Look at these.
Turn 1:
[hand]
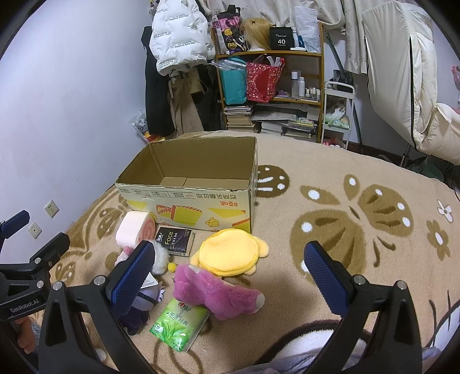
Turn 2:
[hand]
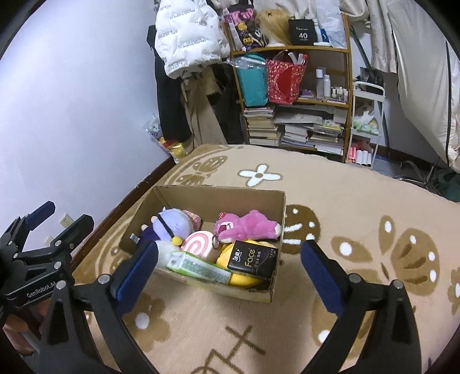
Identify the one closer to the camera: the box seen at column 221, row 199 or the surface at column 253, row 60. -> box seen at column 221, row 199
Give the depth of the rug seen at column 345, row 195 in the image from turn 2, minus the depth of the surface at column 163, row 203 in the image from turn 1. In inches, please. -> 2.7
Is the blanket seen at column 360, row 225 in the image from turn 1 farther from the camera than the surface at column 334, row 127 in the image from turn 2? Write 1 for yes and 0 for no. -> 0
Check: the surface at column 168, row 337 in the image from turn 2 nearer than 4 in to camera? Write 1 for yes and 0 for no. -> 0
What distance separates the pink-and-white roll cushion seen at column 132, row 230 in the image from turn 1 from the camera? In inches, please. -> 10.8
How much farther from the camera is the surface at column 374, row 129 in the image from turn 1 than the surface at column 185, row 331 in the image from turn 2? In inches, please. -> 30.4
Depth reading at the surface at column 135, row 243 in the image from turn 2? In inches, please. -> 10.9
